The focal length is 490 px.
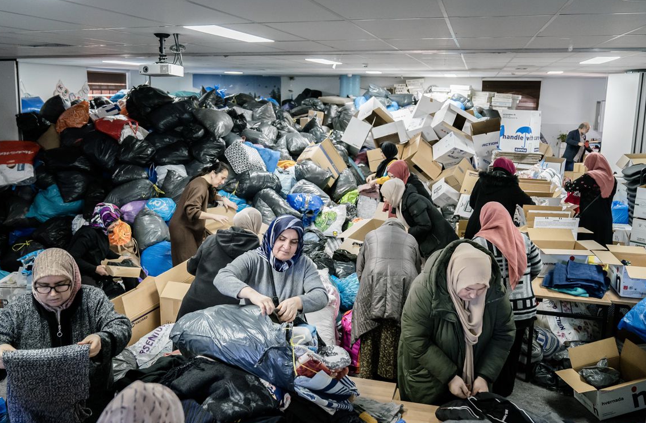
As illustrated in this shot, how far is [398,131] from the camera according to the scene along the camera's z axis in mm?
7514

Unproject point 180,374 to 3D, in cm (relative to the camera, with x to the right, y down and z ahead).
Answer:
(-44, 51, 153)

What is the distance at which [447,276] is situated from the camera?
1.99 metres

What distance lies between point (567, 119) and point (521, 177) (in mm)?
6040

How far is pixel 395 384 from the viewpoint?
1.94m

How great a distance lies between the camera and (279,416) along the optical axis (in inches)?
55.9

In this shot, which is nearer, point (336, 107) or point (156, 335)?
point (156, 335)

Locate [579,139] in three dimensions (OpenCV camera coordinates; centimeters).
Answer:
(441, -124, 858)

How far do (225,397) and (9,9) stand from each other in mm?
2329

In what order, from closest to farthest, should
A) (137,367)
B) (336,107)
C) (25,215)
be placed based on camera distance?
(137,367) → (25,215) → (336,107)

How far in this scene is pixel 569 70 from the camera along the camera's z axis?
24.2 ft

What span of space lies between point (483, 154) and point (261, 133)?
3.21 m

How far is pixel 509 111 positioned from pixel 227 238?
5911 millimetres

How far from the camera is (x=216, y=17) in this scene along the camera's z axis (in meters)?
2.77

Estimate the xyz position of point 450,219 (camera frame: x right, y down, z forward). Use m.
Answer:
(1.36, 0.09, 5.30)

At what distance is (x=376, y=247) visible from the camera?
2.66 m

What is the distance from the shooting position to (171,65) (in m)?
3.67

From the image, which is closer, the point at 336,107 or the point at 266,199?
the point at 266,199

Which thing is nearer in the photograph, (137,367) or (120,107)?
(137,367)

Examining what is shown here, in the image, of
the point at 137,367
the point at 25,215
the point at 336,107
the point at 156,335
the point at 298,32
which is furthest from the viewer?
the point at 336,107

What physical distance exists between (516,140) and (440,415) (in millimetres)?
6133

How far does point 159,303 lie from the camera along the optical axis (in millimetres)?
3155

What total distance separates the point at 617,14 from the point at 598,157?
2231mm
